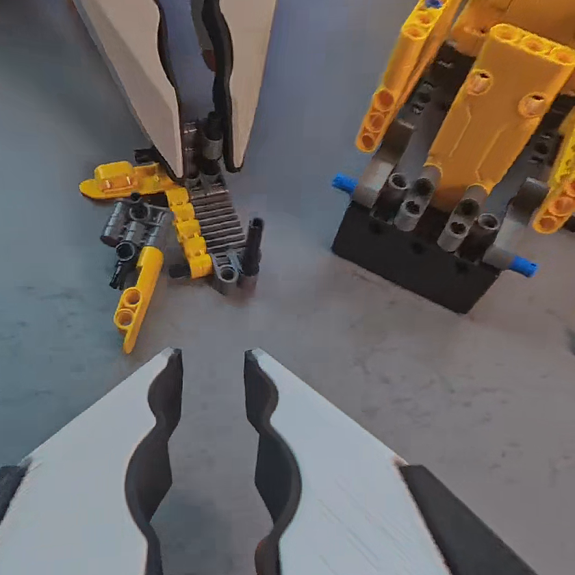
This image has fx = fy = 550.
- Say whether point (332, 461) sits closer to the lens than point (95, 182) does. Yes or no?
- Yes
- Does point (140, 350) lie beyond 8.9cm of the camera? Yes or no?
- Yes
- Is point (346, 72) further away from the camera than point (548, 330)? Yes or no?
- Yes
